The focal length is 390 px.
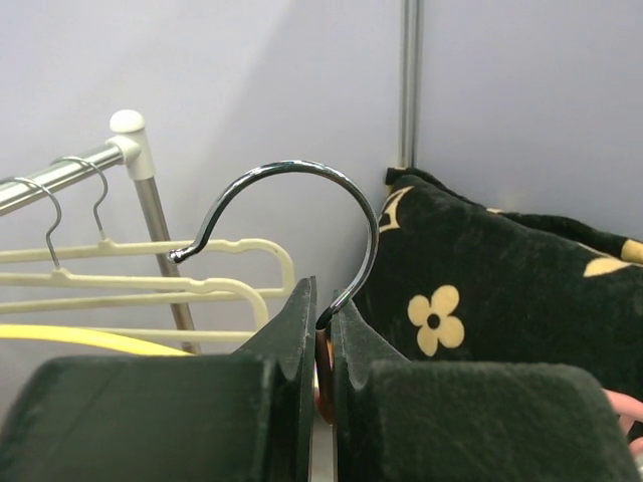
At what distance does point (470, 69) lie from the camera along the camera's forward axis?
69.4cm

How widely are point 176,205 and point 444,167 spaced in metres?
0.54

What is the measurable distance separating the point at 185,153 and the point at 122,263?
0.618 feet

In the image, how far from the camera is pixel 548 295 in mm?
524

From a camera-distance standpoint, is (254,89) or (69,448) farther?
(254,89)

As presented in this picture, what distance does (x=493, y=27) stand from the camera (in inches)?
25.06

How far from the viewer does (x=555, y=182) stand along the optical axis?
659mm

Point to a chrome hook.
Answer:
[291,165]

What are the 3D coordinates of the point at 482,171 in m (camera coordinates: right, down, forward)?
(0.300, -0.142, 0.756)

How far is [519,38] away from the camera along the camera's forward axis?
24.13 inches

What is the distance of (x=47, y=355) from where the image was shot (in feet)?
1.82

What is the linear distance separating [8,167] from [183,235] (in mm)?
232

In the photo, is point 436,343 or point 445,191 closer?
point 436,343

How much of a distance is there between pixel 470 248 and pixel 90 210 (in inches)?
21.92

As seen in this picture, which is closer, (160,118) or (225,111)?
(160,118)

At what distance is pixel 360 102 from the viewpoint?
0.75 meters

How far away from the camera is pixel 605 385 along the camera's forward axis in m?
0.46

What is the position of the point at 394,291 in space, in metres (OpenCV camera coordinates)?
(0.117, 0.083, 0.691)
